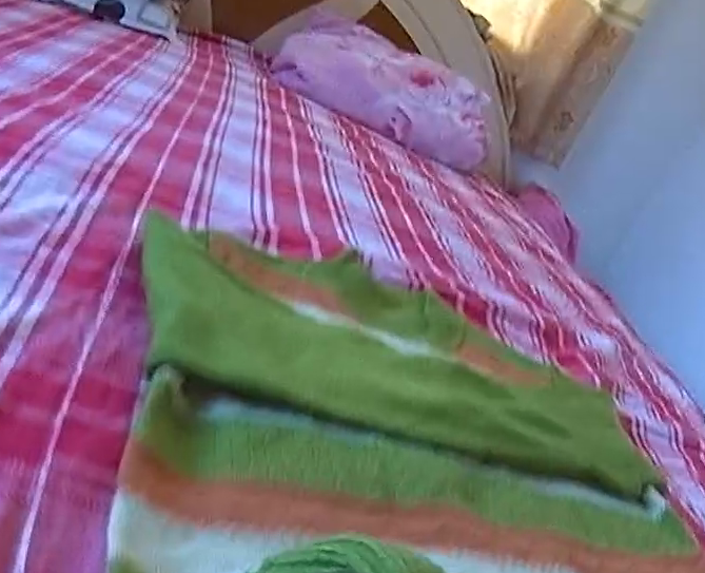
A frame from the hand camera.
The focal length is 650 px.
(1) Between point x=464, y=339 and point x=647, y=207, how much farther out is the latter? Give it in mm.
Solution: 1709 mm.
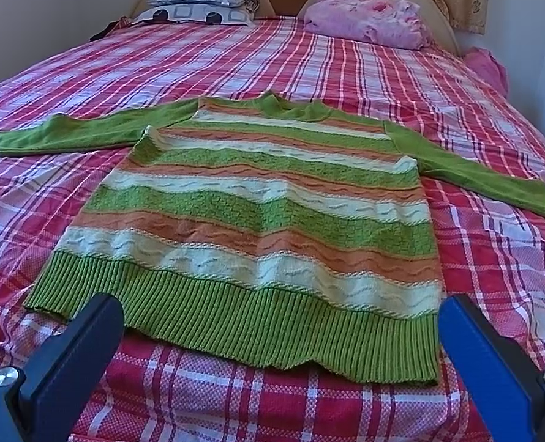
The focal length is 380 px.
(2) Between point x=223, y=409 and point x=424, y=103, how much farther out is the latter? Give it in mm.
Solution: 546 mm.
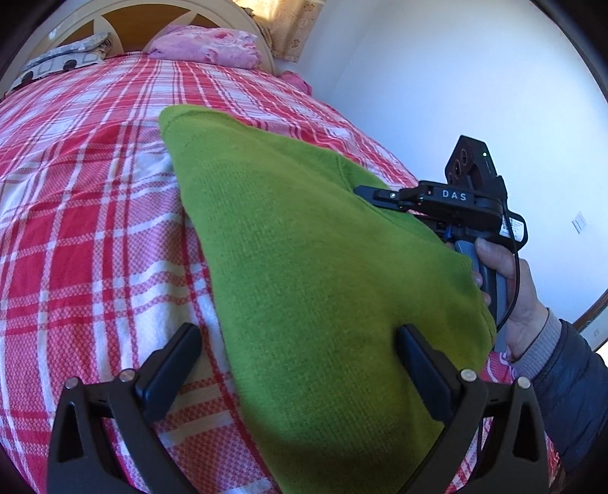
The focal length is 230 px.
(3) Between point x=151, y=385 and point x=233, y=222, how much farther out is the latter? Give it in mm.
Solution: 42 mm.
